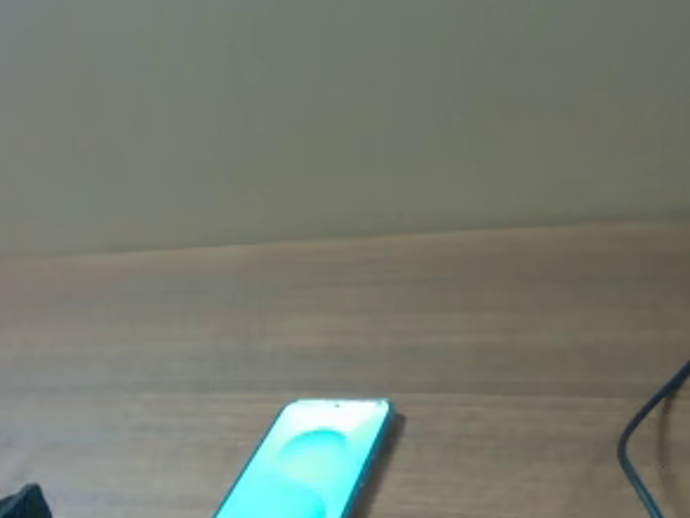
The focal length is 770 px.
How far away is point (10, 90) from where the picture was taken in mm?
736

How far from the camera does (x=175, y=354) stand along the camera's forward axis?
56.1cm

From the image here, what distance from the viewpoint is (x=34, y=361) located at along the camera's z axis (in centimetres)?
60.1

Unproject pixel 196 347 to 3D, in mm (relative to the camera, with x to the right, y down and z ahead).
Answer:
(-105, 64, 565)

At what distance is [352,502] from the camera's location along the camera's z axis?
0.369 meters

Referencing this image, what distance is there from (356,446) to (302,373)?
104 millimetres

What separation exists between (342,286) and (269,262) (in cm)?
10.1

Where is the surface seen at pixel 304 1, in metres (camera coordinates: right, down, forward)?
(-0.030, -0.202, 0.602)

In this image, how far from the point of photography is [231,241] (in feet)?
2.413

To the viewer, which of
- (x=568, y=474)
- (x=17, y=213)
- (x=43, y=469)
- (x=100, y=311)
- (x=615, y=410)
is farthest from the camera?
(x=17, y=213)

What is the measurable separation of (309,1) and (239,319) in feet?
0.829

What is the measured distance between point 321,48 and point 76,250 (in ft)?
1.157

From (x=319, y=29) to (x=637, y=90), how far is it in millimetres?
251

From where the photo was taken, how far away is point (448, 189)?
2.090ft

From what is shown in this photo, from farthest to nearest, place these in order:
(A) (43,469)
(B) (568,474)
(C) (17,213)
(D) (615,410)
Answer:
(C) (17,213), (A) (43,469), (D) (615,410), (B) (568,474)

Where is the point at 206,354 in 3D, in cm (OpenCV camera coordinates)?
(-9.6, 6.7, 55.0)

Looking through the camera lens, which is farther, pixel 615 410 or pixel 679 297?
pixel 679 297

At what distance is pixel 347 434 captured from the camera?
1.360 feet

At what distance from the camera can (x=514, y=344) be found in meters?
0.468

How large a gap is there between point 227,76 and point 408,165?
0.171 metres

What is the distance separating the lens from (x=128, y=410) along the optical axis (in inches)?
19.86

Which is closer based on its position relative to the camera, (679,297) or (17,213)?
(679,297)

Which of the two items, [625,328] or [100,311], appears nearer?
[625,328]
